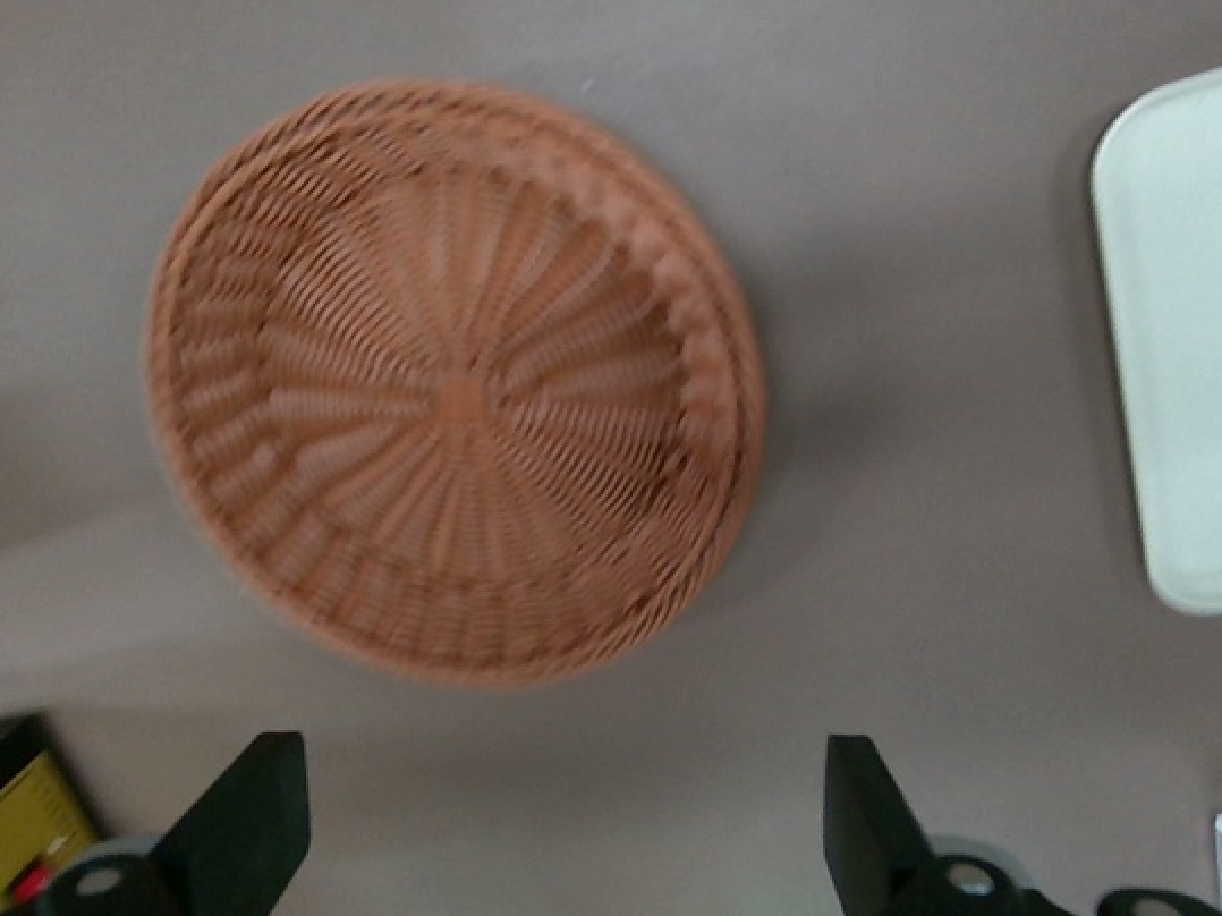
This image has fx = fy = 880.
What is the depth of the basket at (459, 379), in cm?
40.2
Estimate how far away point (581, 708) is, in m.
0.53
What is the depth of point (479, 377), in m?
0.45
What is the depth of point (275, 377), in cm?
45.5
